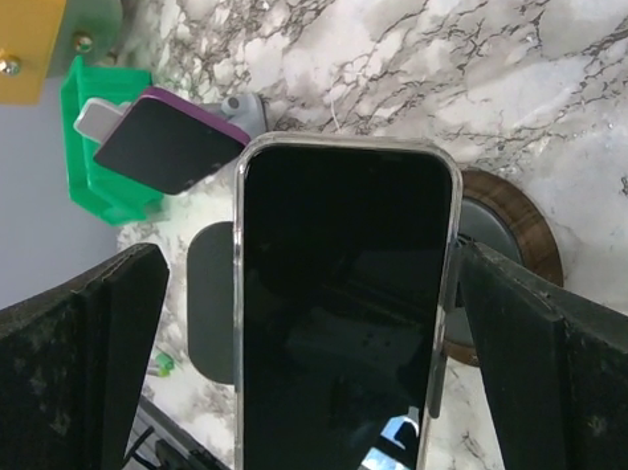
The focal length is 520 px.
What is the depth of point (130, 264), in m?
0.125
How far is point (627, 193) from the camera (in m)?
0.193
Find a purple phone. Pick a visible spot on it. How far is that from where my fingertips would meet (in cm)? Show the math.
Where the fingertips would meet: pixel (309, 256), depth ≈ 14.9 cm
Purple phone: pixel (168, 143), depth ≈ 33.7 cm
Forward = object depth - fingertip depth = 33.7 - 14.9 = 18.8 cm
Right of the fingertips ≈ -9.9 cm
Down from the fingertips ≈ -4.8 cm
Total distance = √(forward² + right² + down²) = √(18.8² + (-9.9)² + (-4.8)²) = 21.8 cm
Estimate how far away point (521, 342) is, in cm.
10.1
